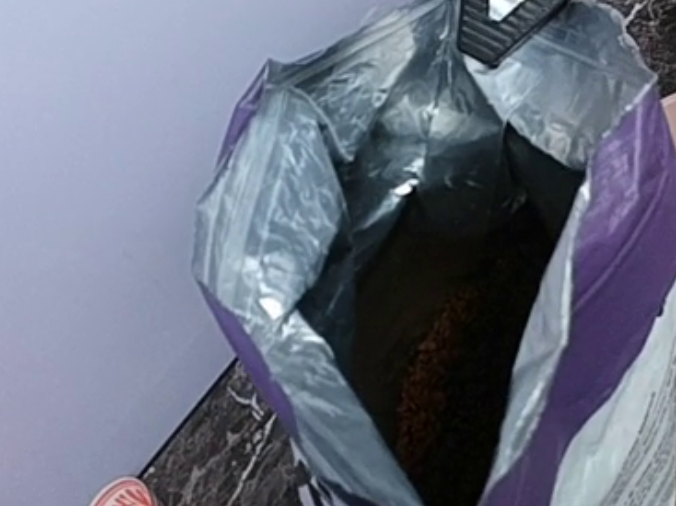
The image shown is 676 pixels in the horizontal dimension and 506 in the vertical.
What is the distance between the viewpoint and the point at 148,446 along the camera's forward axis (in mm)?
653

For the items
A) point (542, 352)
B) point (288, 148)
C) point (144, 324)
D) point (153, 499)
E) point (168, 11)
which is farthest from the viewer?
point (144, 324)

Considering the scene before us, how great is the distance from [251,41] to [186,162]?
0.13 metres

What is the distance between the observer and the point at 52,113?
519mm

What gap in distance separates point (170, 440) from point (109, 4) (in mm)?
448

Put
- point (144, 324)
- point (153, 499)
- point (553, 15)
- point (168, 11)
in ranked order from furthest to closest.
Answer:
point (144, 324)
point (168, 11)
point (153, 499)
point (553, 15)

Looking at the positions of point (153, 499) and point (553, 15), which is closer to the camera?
point (553, 15)

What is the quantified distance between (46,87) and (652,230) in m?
0.53

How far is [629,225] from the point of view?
113mm

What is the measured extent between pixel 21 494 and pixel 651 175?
68.2 centimetres

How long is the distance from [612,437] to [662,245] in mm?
45

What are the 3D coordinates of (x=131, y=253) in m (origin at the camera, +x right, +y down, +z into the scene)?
(-0.200, 0.001, 0.591)

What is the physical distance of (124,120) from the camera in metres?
0.55

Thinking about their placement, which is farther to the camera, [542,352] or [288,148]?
[288,148]

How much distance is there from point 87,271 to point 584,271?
54.5 centimetres

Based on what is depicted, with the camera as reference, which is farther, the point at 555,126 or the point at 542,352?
the point at 555,126

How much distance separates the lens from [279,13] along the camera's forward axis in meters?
0.60

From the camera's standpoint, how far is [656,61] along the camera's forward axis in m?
0.54

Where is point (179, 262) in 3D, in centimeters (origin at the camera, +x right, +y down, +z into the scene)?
(-15.8, 1.0, 61.8)

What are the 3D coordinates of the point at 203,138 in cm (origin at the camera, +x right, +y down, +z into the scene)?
(-13.1, -10.9, 59.6)

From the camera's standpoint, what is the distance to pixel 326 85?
0.18 m

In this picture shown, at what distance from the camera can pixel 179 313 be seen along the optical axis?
633 mm

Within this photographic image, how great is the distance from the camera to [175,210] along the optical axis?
1.976ft
